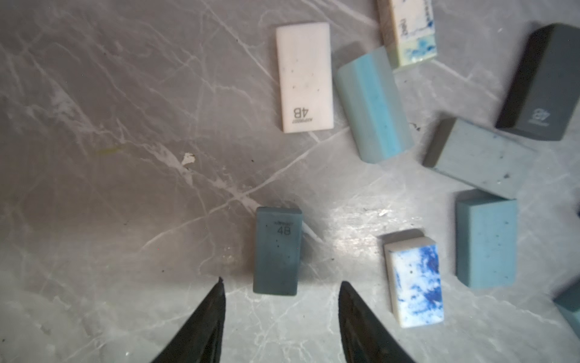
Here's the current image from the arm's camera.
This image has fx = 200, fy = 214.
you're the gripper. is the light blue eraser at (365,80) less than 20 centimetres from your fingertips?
yes
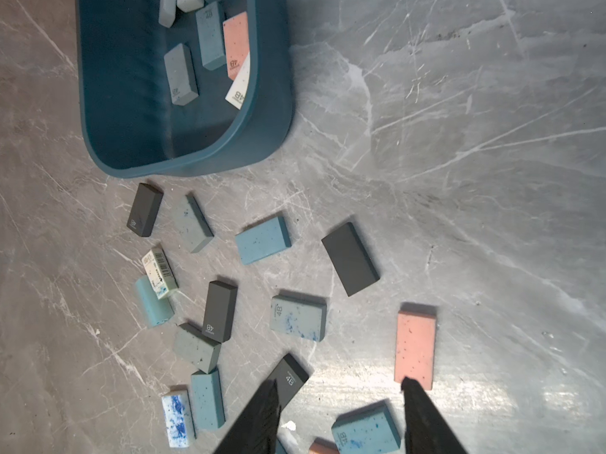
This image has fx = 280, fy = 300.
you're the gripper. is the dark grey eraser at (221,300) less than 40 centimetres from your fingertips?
yes
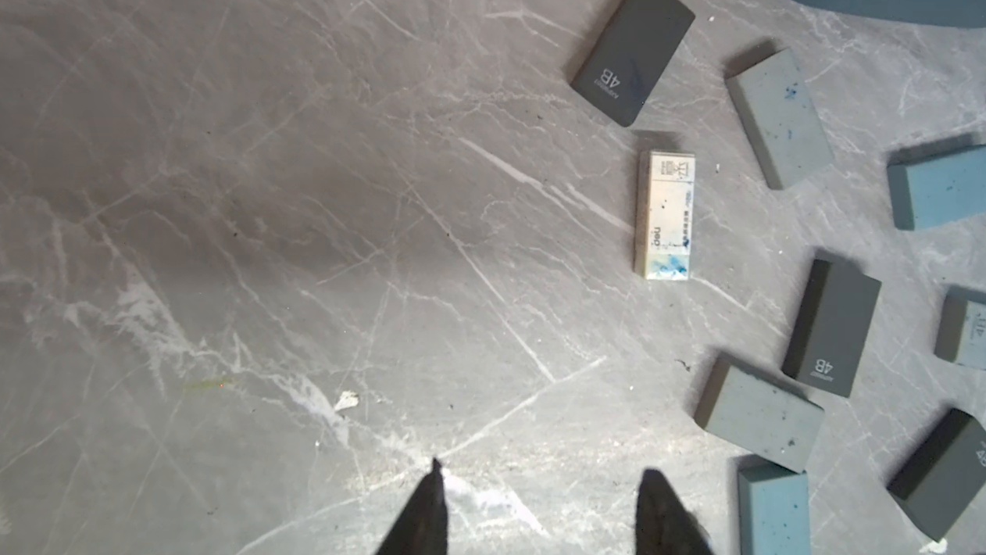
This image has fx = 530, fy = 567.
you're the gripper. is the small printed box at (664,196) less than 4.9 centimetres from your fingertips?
no
